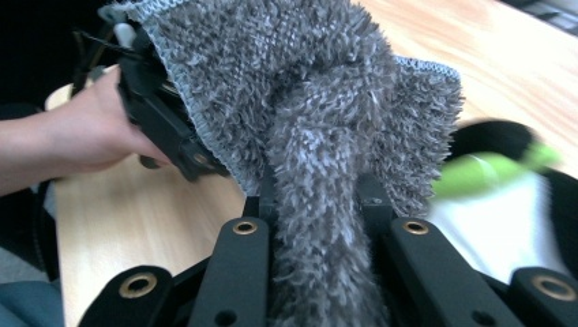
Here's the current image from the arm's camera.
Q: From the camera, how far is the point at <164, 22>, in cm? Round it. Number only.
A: 9
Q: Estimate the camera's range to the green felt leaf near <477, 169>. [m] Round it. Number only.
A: 0.25
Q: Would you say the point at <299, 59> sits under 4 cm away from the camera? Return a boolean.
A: False
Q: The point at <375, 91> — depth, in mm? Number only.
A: 91
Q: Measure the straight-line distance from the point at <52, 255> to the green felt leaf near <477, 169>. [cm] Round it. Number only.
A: 47
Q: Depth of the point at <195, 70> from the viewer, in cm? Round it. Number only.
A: 9
